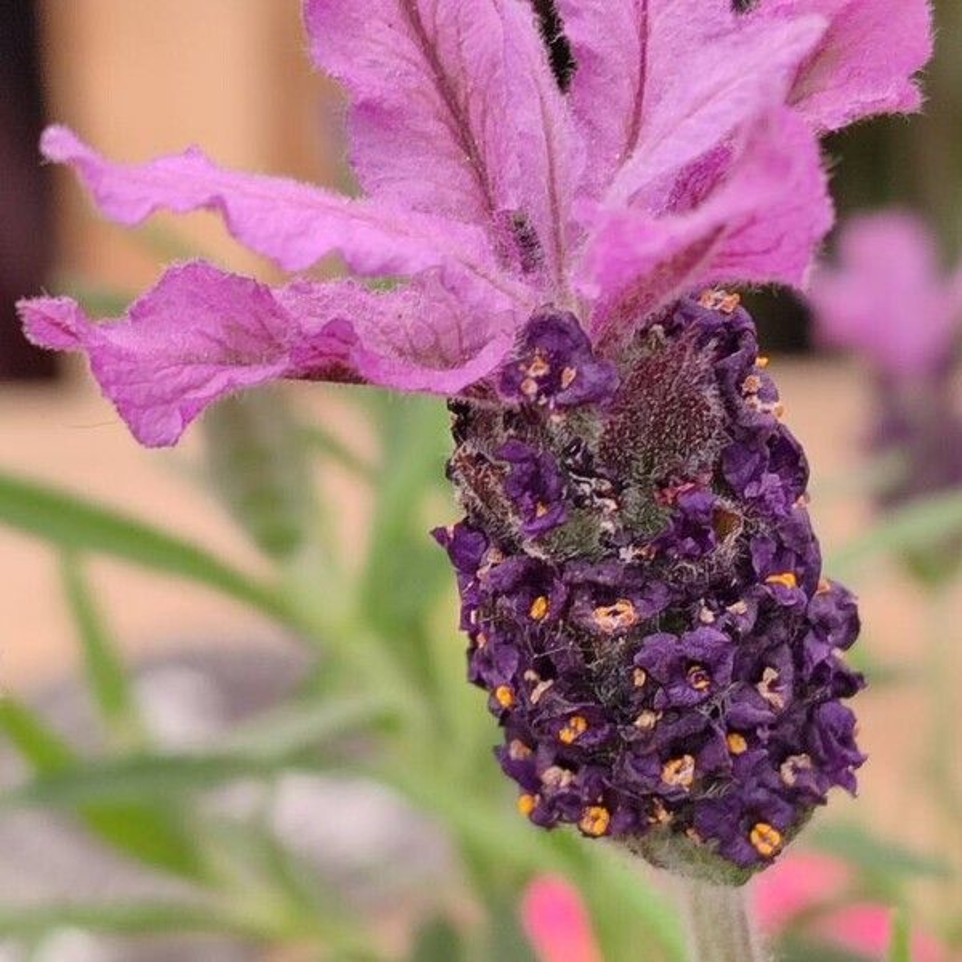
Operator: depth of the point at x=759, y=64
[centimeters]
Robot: 8.6
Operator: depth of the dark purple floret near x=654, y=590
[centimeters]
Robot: 9.1
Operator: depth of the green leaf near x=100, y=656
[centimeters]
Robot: 16.4
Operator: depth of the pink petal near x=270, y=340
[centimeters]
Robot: 8.9
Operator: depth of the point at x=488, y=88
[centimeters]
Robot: 9.2
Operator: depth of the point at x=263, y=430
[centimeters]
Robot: 15.0
